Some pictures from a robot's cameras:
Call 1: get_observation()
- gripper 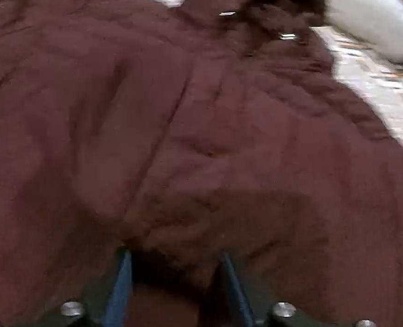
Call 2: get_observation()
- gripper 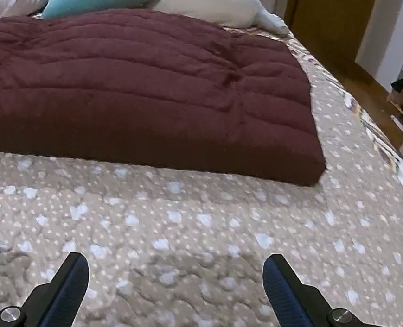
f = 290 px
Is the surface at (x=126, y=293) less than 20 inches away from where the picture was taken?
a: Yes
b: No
a
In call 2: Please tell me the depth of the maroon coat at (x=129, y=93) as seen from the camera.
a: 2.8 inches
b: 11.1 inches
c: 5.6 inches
b
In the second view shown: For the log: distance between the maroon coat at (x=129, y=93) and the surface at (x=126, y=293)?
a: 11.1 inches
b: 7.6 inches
b
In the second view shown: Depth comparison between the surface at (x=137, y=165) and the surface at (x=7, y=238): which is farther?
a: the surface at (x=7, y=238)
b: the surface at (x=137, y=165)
b
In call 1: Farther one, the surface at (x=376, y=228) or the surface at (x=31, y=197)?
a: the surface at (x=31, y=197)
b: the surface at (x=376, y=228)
b
